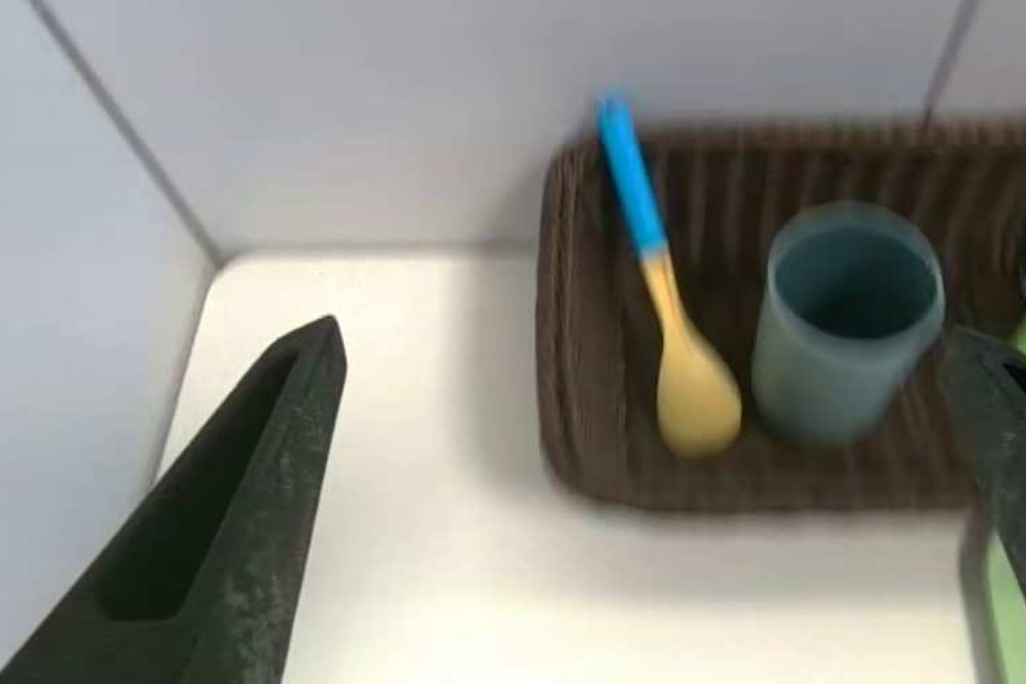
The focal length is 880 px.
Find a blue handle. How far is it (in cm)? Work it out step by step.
Location: (628, 170)
Endpoints: (606, 95), (652, 251)
Span in pixels = √((652 − 606)² + (251 − 95)²) = 163 px
Actual span ≈ 8.0 cm
Distance = focal length × actual span / span in pixels = 880 × 8.0 / 163 = 43.2 cm
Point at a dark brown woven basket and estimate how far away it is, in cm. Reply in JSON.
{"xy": [991, 180], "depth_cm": 44.3}
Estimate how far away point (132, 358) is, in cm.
45.8
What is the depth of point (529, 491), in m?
0.467
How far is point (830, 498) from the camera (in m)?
0.351
